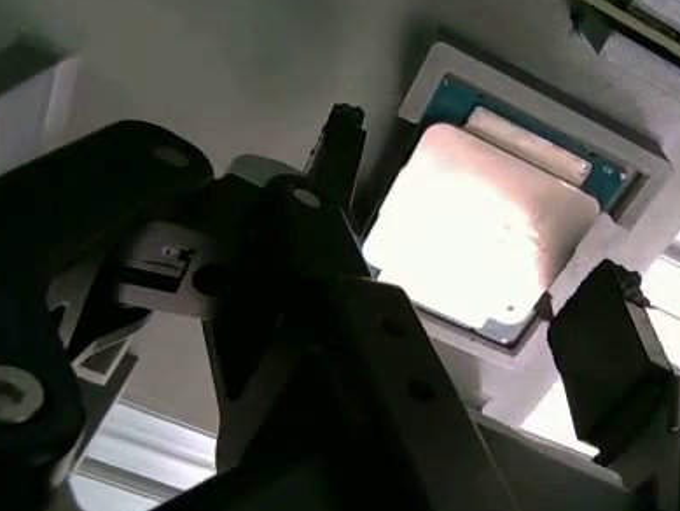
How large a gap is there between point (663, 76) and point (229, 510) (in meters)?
0.104

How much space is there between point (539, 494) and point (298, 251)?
0.148 ft

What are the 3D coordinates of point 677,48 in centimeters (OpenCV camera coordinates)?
(5.7, -3.5, 11.1)

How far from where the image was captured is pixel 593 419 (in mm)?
125

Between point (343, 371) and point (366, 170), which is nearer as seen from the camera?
point (343, 371)

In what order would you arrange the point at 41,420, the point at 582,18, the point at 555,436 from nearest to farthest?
the point at 41,420
the point at 582,18
the point at 555,436

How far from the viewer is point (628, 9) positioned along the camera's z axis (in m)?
0.115

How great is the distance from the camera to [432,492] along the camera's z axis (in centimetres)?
6.5

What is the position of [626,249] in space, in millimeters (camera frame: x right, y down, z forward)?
(71, -2, 165)

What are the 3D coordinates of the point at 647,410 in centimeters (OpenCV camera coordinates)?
(5.2, 2.6, 11.2)

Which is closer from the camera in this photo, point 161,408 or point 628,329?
point 628,329

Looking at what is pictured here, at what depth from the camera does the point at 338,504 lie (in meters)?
0.071

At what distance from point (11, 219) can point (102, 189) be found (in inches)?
0.52

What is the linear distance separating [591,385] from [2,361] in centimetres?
10.3

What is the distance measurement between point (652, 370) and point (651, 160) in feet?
0.158

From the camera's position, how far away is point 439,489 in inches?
2.60

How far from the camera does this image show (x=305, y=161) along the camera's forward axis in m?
0.166

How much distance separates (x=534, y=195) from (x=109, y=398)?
0.124m

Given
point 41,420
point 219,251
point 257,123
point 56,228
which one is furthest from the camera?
point 257,123

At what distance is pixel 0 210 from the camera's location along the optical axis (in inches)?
3.37

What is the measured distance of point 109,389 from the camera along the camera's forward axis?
0.640 feet

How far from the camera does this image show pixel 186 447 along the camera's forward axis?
23.2 cm

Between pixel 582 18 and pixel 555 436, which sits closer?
pixel 582 18
